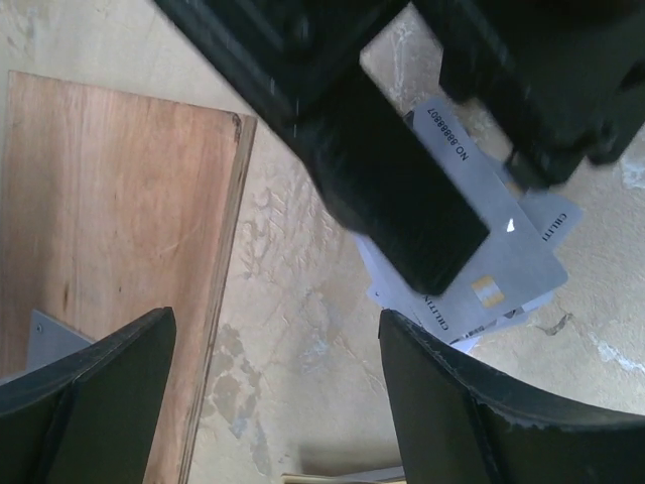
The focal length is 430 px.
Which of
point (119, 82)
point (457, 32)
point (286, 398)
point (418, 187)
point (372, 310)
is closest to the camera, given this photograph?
point (457, 32)

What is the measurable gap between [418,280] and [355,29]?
5.2 cm

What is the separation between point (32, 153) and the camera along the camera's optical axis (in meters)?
0.31

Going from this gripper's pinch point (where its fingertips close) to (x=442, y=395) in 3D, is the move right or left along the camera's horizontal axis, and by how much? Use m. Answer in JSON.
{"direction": "right", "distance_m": 0.040}

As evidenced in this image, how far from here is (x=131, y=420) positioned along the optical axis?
0.343 ft

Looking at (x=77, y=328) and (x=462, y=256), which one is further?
(x=77, y=328)

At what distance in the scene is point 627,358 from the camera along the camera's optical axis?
175 mm

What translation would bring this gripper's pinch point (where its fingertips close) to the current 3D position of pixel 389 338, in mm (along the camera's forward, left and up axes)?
(-15, -37, -4)

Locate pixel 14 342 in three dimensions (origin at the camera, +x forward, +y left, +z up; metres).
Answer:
(0.336, 0.252, -0.082)

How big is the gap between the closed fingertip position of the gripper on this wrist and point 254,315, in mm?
105

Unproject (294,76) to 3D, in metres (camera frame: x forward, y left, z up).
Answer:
(0.075, 0.005, 0.029)

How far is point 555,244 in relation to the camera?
18.2 cm

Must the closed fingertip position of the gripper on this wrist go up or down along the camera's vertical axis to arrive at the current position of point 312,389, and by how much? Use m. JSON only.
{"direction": "down", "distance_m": 0.055}

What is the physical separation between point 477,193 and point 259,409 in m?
0.17

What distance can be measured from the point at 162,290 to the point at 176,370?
5.0 cm

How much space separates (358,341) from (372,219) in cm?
14.4

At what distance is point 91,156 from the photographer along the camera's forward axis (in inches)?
10.98

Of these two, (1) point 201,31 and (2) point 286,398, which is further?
(2) point 286,398

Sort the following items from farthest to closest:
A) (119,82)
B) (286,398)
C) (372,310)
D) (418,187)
(119,82) → (286,398) → (372,310) → (418,187)

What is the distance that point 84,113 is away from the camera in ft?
0.92

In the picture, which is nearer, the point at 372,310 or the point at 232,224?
the point at 372,310

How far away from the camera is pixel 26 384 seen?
0.257 feet

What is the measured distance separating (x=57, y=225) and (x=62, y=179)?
3.3cm

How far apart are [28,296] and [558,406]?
0.37 m

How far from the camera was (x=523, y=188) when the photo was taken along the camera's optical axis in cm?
8.9

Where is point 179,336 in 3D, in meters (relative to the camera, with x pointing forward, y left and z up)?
(0.258, 0.087, -0.057)

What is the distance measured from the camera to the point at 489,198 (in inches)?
6.60
